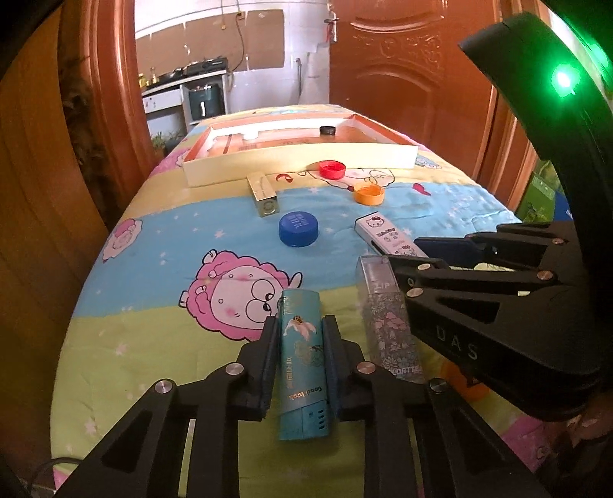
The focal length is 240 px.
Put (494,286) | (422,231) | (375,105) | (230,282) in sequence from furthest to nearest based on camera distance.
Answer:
1. (375,105)
2. (422,231)
3. (230,282)
4. (494,286)

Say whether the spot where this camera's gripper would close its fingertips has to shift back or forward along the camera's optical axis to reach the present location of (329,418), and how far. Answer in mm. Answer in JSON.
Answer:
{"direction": "back", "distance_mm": 44}

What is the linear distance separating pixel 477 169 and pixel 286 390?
30.57 inches

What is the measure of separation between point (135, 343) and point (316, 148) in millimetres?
256

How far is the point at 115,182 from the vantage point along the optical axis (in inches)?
9.34

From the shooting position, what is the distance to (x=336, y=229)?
188mm

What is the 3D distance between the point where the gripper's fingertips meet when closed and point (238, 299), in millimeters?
42

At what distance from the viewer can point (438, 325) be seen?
67 millimetres

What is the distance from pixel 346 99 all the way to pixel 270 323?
45.99 inches

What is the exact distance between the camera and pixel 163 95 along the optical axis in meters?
1.175

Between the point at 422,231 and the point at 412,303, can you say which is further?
the point at 422,231

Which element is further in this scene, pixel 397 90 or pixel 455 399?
pixel 397 90

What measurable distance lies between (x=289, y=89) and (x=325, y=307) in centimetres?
234.7

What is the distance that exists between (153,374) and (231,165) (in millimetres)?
222

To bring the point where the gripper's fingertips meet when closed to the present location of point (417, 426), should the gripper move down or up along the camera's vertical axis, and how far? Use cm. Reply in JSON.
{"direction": "down", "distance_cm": 1.9}

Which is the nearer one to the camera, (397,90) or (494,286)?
(494,286)

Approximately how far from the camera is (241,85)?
1656mm

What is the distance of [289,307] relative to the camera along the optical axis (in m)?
0.122

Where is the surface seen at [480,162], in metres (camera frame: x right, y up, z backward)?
(0.537, 0.300, -0.518)

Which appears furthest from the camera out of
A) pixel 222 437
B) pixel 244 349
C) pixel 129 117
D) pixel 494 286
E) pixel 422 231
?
pixel 129 117

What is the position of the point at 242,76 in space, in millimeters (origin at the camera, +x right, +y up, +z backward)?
(-544, 1677, -1599)

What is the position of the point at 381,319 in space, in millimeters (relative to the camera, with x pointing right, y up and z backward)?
(39, -28, -109)

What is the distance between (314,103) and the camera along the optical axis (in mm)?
1402

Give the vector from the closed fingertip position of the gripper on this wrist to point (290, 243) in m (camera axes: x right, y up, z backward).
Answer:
(-0.008, 0.048, -0.042)

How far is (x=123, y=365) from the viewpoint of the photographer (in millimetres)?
101

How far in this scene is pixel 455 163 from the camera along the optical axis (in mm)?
586

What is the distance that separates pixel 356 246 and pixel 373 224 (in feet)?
0.078
